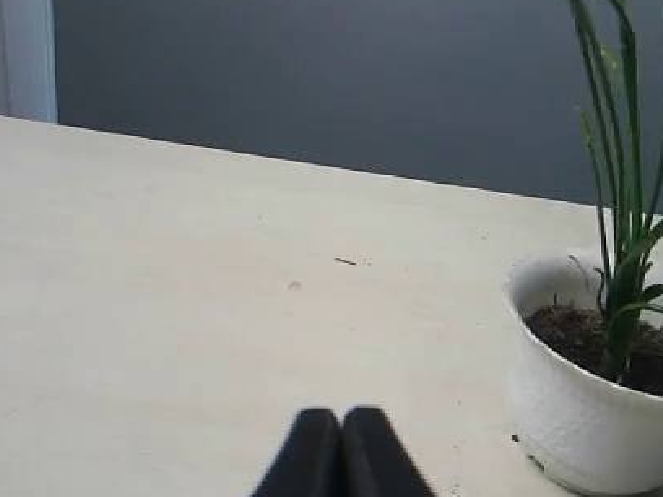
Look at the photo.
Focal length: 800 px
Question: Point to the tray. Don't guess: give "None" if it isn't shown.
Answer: None

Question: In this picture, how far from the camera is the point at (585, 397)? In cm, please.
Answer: 37.7 cm.

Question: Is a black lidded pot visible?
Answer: No.

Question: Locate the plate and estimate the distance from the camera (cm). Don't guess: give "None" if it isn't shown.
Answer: None

